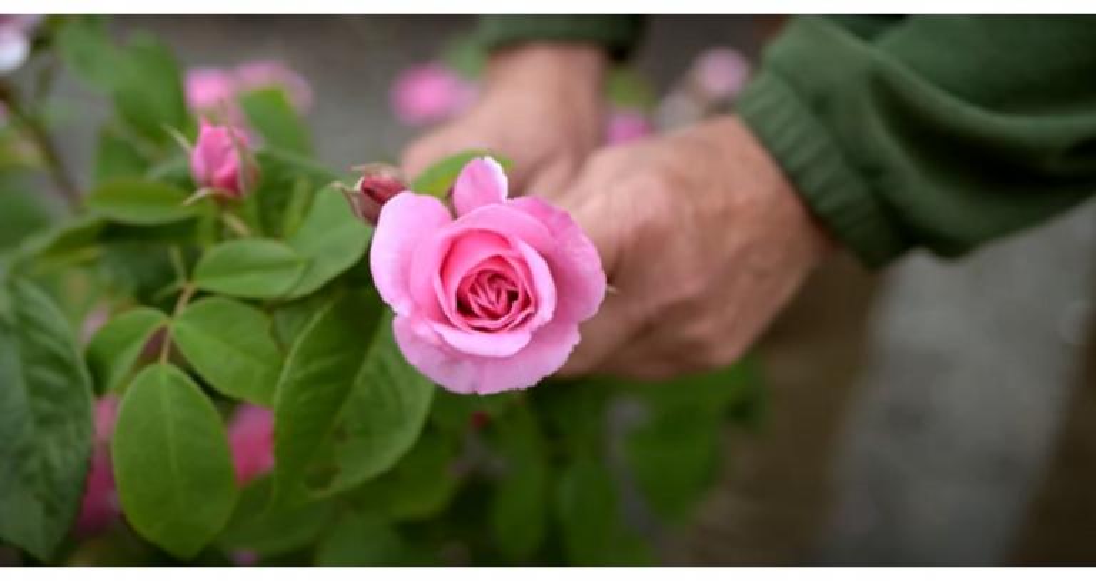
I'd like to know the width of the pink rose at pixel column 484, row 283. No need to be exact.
Just about 7 centimetres.

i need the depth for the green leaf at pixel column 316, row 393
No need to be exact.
Around 60 centimetres.

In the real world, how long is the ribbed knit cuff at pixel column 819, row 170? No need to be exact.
9 centimetres end to end.

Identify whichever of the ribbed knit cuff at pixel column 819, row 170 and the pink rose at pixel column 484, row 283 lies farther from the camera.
The ribbed knit cuff is further.

